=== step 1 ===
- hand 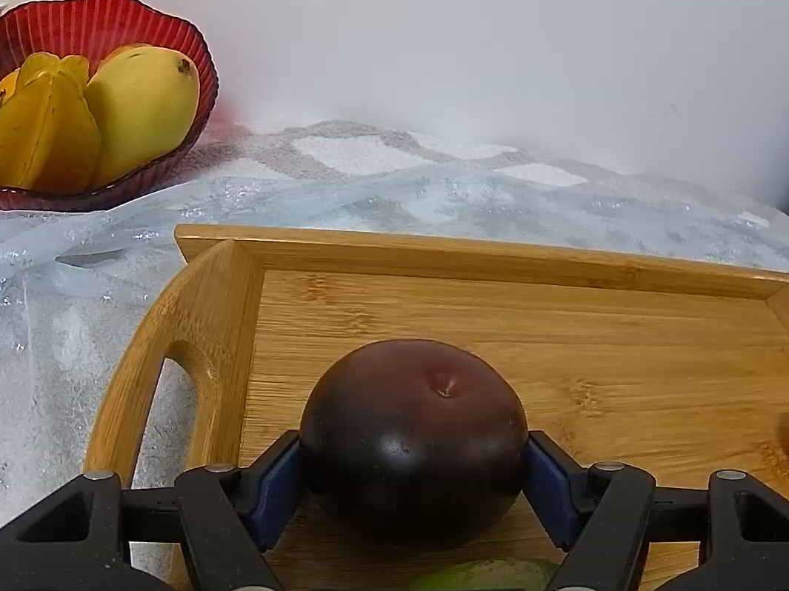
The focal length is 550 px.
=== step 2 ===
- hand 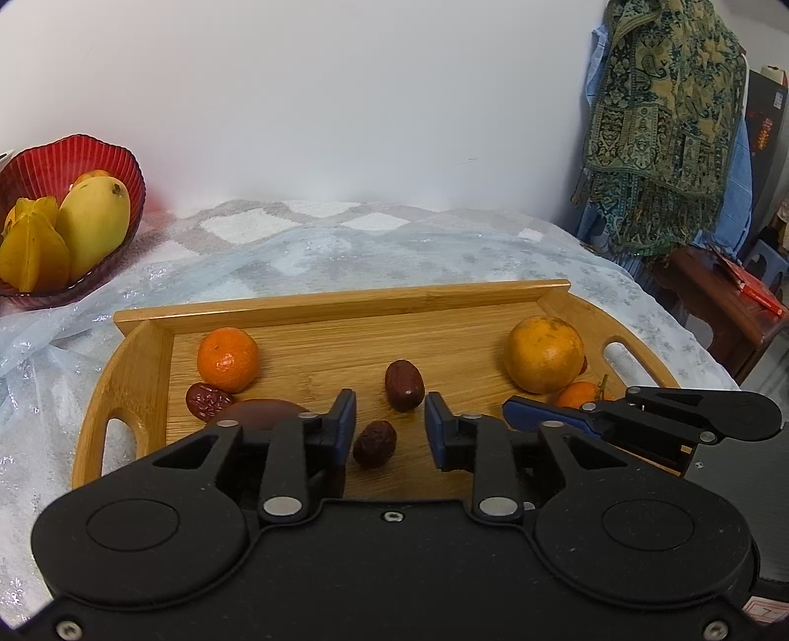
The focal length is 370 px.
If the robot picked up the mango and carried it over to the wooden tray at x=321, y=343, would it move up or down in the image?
down
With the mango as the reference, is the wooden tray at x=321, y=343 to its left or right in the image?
right
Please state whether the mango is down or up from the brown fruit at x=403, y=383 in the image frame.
up
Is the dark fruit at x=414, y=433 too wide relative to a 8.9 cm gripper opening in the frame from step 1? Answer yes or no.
no
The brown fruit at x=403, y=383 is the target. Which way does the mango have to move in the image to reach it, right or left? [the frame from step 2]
right
